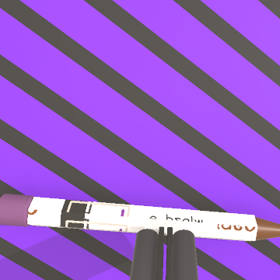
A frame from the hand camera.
lens-to-pencil located at 133,218 distance: 10 centimetres
the spot at 156,205 → the spot at 233,253 length: 4 centimetres
camera-to-spot at 141,18 distance: 10 centimetres
range to the spot at 233,253: 11 centimetres
camera-to-spot at 94,231 distance: 11 centimetres
the spot at 166,181 distance to camera: 10 centimetres
